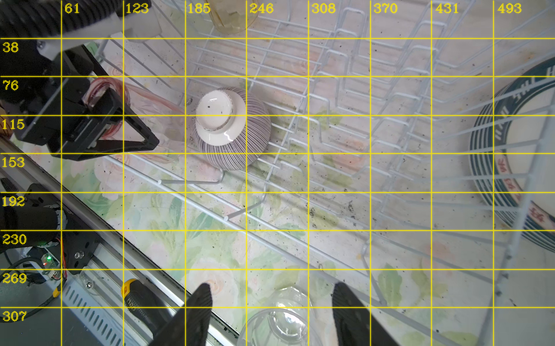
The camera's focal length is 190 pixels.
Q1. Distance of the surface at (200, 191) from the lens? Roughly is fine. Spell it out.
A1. Twelve inches.

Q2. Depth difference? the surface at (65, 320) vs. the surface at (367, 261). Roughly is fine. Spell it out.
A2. Three inches.

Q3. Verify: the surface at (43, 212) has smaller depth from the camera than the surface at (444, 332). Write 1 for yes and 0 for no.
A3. 0

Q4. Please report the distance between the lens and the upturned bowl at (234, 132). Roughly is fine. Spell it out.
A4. Nine inches.

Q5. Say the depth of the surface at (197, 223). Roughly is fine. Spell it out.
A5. Twelve inches.

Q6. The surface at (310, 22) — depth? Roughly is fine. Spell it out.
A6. Thirteen inches.

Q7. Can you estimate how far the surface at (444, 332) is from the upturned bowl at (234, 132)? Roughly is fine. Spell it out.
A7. Thirteen inches.

